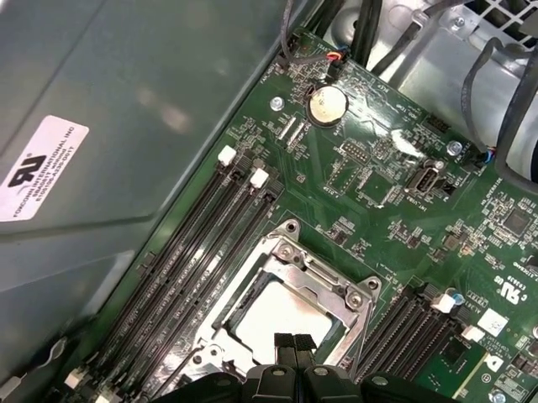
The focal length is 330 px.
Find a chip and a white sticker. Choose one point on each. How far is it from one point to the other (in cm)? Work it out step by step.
Chip: pixel (518, 220), depth ≈ 18.1 cm
White sticker: pixel (492, 322), depth ≈ 18.3 cm
Gap in the image plane ≈ 5.9 cm
Depth gap = 18.3 − 18.1 = 0.2 cm
Straight-line distance = √(gap in the image plane² + depth gap²) = √(5.9² + 0.2²) = 5.9 cm
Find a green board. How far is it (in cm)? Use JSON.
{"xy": [346, 174], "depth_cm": 18.5}
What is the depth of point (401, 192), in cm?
18.4
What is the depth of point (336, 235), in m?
0.19
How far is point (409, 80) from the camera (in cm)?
19.7
